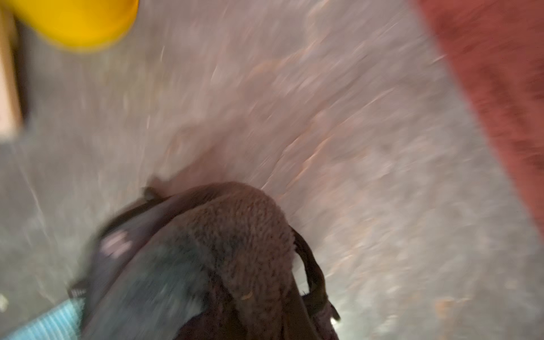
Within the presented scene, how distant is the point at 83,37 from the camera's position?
6.37 inches

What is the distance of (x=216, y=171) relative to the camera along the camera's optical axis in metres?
0.168

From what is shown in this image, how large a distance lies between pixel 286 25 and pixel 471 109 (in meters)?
0.232

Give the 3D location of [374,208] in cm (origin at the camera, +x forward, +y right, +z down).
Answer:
(18.3, 10.2, 3.6)

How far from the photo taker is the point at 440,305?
0.175m

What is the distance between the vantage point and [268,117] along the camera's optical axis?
18.4 cm

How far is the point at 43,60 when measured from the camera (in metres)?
0.164

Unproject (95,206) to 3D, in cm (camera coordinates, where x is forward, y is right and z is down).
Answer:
(15.1, -13.8, 2.8)

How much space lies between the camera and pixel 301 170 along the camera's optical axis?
17.9 centimetres

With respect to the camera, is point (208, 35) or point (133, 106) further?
point (208, 35)

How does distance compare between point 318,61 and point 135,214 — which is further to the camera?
point 318,61

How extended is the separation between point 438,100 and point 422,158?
7.1 cm

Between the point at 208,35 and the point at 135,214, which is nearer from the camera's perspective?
the point at 135,214

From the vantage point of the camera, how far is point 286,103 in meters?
0.189

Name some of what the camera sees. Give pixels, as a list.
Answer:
- dark fluffy cloth [221,250]

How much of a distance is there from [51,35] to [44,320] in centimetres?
20.5

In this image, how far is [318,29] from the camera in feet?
0.685

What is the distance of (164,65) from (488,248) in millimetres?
361
